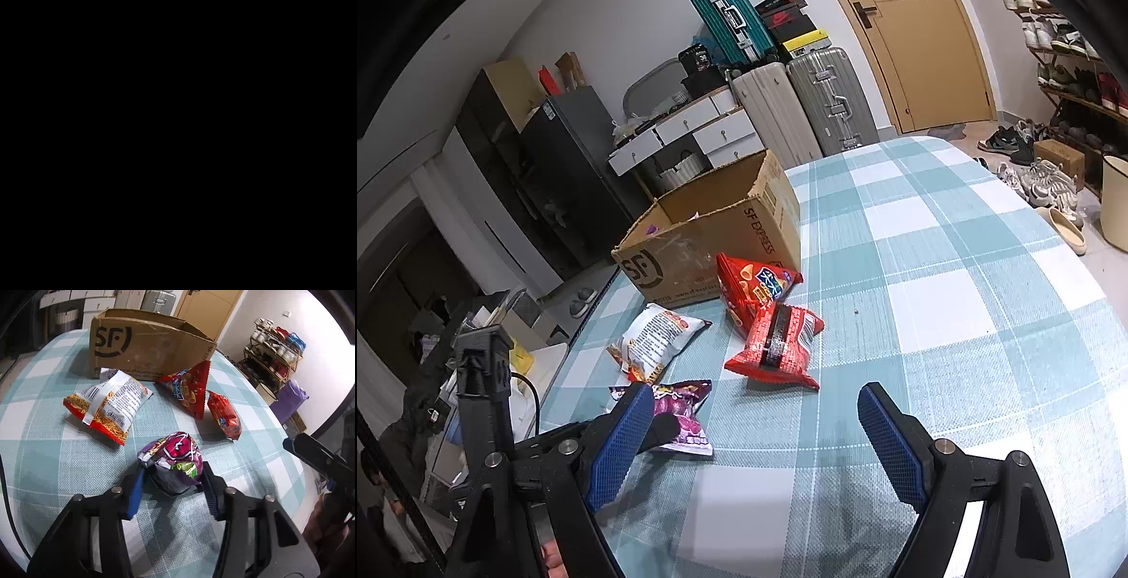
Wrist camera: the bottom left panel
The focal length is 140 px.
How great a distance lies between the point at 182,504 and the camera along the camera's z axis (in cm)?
14.8

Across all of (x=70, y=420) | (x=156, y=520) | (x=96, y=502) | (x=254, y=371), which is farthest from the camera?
(x=254, y=371)

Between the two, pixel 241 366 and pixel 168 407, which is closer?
pixel 168 407

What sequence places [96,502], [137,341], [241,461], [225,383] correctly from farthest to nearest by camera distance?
[225,383], [241,461], [137,341], [96,502]

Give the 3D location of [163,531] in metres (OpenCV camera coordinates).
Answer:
(-0.012, 0.114, 0.121)

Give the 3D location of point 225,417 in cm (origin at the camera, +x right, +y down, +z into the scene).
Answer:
(7.7, -1.8, 19.7)

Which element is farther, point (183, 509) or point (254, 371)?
point (254, 371)

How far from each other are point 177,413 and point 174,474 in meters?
0.157

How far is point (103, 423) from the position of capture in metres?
0.152

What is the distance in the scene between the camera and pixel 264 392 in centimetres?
124.6

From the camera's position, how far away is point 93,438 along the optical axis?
15.9 cm

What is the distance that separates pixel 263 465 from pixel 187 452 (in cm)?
23.4

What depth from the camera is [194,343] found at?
0.213 metres

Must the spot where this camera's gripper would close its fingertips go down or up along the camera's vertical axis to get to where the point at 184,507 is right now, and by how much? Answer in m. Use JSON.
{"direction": "down", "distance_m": 0.060}

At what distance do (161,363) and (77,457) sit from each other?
0.694 feet

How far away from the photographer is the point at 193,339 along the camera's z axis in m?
0.205

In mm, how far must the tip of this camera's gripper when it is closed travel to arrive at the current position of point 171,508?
59

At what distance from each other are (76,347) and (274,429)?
0.676m

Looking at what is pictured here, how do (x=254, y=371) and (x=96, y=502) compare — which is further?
(x=254, y=371)

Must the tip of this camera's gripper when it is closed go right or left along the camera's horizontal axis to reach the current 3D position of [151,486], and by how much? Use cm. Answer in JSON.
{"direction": "left", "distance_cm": 2.7}

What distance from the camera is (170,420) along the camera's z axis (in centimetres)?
22.3

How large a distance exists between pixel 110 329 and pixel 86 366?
0.431 ft

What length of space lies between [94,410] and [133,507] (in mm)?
127

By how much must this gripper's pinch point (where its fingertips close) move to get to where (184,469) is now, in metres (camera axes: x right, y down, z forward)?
(0.008, -0.007, -0.038)

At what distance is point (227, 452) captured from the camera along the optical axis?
0.731 feet

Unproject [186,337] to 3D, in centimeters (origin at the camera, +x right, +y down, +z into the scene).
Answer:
(2.2, -16.2, 19.9)

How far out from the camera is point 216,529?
0.448 feet
